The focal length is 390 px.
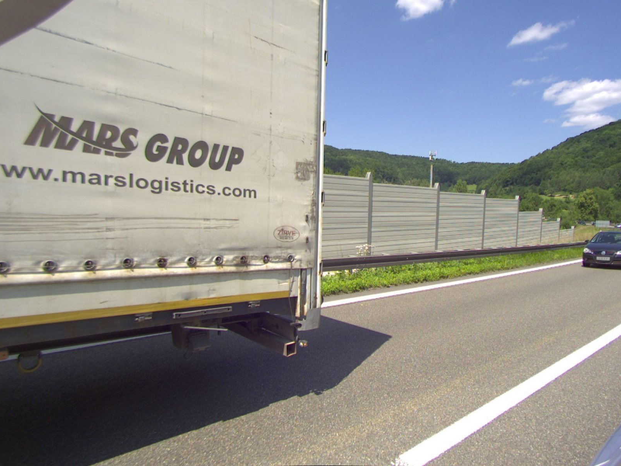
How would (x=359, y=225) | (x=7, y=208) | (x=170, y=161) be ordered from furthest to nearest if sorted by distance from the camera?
(x=359, y=225) > (x=170, y=161) > (x=7, y=208)

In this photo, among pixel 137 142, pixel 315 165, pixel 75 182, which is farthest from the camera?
pixel 315 165

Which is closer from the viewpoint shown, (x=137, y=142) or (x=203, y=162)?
(x=137, y=142)

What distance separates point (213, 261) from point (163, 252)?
35cm

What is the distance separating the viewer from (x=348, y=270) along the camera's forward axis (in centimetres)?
991

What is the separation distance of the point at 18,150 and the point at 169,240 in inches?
36.1

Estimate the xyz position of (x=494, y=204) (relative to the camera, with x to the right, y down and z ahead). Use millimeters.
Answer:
(8938, -1344, 18295)

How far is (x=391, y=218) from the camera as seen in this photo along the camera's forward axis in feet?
44.2

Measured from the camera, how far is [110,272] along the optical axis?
2.34 m

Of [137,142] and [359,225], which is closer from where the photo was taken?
[137,142]

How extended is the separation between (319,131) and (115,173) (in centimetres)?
166

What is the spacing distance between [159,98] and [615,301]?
915cm

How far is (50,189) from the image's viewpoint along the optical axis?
2185 millimetres

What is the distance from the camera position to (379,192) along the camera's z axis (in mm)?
12967

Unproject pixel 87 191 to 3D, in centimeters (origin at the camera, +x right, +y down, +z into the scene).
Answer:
(-129, -23, 229)

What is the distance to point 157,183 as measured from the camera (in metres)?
2.54

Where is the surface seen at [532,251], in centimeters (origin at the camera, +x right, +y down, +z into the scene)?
(977, 79, 1653)

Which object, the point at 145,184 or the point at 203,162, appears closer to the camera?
the point at 145,184

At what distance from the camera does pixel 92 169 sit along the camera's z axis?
2299 mm

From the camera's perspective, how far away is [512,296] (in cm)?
825

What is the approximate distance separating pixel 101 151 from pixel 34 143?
32 cm

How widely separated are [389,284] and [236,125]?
746cm

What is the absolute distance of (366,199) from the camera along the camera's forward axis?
1261 centimetres
